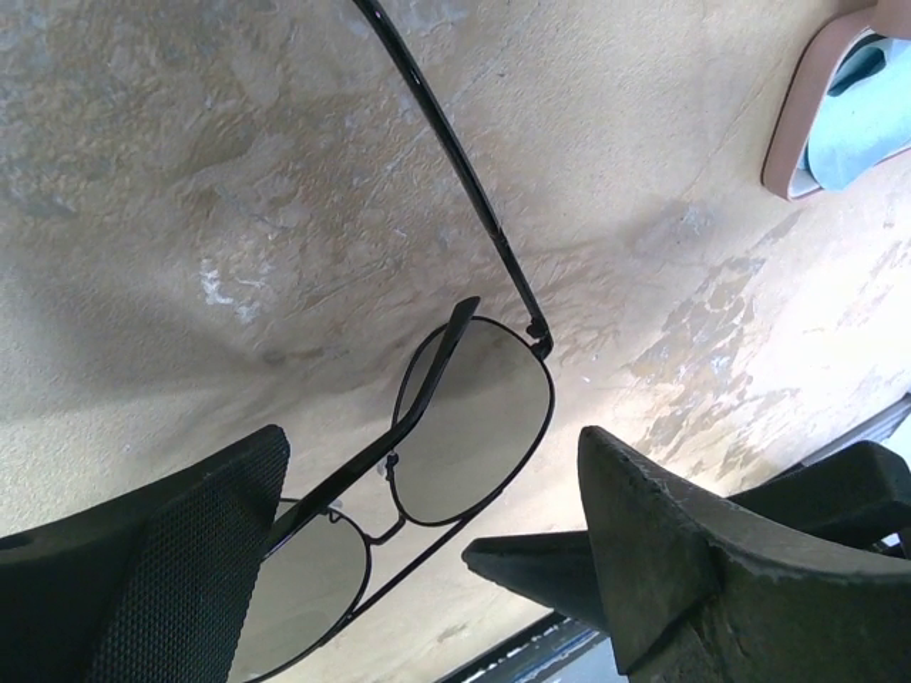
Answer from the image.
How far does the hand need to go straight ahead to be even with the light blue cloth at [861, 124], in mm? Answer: About 151 mm along the axis.
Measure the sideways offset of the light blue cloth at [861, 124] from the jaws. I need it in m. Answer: It comes to 0.185 m right.
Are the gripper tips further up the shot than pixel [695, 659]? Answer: Yes.
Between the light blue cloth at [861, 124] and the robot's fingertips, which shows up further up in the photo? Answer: The light blue cloth at [861, 124] is further up in the photo.
